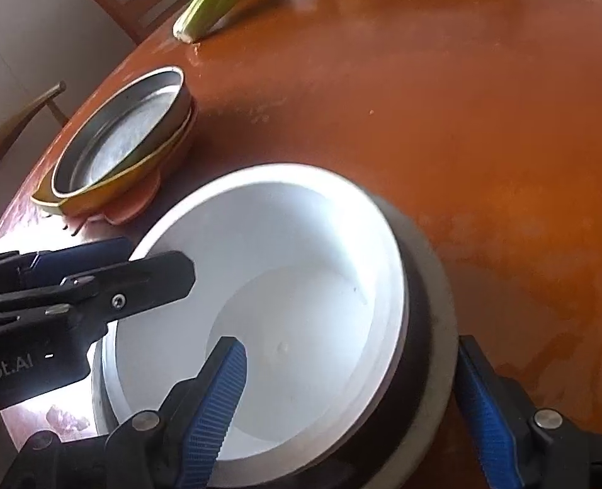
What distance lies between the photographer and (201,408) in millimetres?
86

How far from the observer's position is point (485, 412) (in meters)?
0.079

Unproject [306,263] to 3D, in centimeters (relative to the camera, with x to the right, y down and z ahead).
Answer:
(0.2, 0.7, 15.2)

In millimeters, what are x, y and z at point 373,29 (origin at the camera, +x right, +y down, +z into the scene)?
(62, -199, 315)

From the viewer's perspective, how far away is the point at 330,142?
238mm

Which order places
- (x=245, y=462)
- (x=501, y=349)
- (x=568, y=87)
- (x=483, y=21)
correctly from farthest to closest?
1. (x=483, y=21)
2. (x=568, y=87)
3. (x=501, y=349)
4. (x=245, y=462)

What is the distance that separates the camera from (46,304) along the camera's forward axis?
9.5 centimetres

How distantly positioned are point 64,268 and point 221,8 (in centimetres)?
42.5

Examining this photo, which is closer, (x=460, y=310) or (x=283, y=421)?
(x=283, y=421)

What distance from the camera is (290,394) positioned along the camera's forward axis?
13.1cm

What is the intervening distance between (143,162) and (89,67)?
1239 millimetres

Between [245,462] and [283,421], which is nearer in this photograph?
[245,462]

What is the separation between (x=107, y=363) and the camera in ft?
0.399

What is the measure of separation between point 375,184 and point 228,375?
5.42 inches

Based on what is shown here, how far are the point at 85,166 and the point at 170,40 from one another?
0.314 metres

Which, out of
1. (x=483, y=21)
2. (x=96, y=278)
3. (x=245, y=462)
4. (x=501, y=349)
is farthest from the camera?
(x=483, y=21)

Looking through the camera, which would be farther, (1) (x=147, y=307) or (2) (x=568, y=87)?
(2) (x=568, y=87)

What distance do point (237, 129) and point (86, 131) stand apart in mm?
156

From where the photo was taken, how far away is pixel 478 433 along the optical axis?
0.081m

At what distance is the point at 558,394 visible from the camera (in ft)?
0.382

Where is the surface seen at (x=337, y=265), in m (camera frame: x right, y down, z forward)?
(0.014, 0.008, 0.145)

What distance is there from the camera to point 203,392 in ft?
0.298

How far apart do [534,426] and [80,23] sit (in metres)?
1.506
